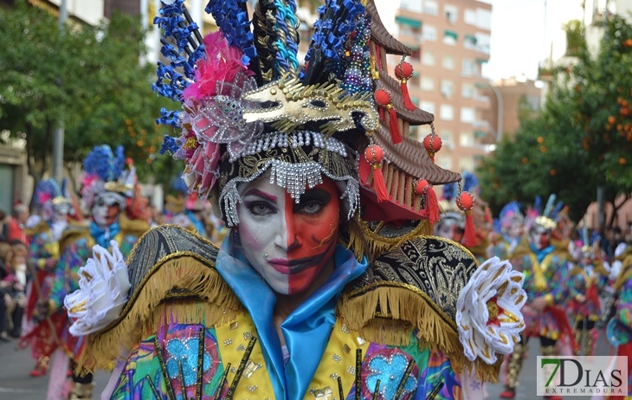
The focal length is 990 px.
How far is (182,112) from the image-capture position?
3496mm

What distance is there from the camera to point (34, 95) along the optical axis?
1909 centimetres

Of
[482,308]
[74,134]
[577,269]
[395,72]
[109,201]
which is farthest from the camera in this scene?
[74,134]

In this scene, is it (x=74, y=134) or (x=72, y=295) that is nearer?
(x=72, y=295)

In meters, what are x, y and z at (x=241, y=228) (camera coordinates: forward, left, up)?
(3.34, 0.25, -0.10)

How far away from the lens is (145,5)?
39062mm

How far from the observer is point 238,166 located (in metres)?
3.33

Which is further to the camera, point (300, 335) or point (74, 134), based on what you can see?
point (74, 134)

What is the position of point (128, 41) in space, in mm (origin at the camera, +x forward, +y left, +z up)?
(23328, 4434, 3758)

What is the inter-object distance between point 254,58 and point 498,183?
42.8 metres

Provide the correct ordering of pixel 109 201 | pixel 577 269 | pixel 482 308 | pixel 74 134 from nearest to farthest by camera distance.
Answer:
pixel 482 308 < pixel 109 201 < pixel 577 269 < pixel 74 134

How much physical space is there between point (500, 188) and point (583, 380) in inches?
1441

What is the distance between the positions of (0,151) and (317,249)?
24329 mm

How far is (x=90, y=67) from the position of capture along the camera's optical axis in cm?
2062

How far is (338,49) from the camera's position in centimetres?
334

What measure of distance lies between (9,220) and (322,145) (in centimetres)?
1333

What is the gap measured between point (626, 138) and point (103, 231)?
44.4 ft

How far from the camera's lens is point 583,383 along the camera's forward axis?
9.12 metres

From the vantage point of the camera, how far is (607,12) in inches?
1171

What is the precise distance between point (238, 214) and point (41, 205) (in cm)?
1023

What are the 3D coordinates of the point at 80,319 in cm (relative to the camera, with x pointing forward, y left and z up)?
(335, 80, -40)

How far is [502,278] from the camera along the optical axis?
3.20m

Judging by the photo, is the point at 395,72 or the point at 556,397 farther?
the point at 556,397
